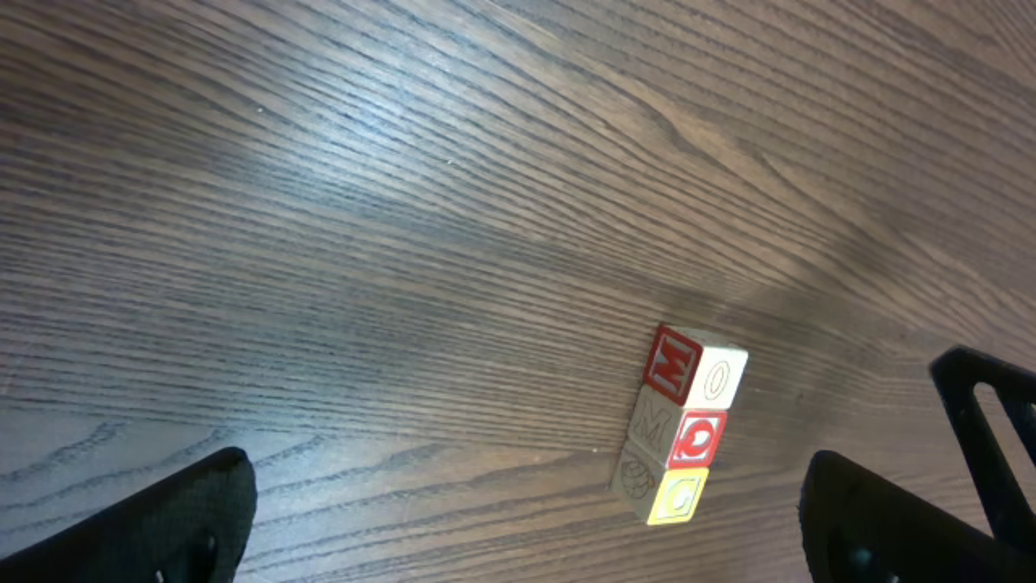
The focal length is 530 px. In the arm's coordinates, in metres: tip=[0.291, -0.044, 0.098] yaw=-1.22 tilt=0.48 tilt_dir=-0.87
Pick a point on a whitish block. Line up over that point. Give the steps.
Whitish block: at (674, 431)
Going straight down, the gripper lands at: (382, 302)
Gap right in the picture ~ 0.121 m
Gap up in the picture ~ -0.070 m
Picture right, in the arm's axes = (cos(yaw), sin(yaw)) = (cos(-1.22), sin(-1.22)) = (0.344, -0.939)
Picture up, in the arm's axes = (-sin(yaw), cos(yaw)) = (0.939, 0.344)
Move = gap right * picture right + gap up * picture up = 0.121 * (0.344, -0.939) + (-0.070) * (0.939, 0.344) = (-0.024, -0.138) m
New position = tip + move = (0.291, -0.044) + (-0.024, -0.138) = (0.267, -0.182) m
Length of the move = sqrt((-0.024)**2 + (-0.138)**2) = 0.140 m
Lined up before moving (within 0.02 m)? 0.140 >= 0.02, so no
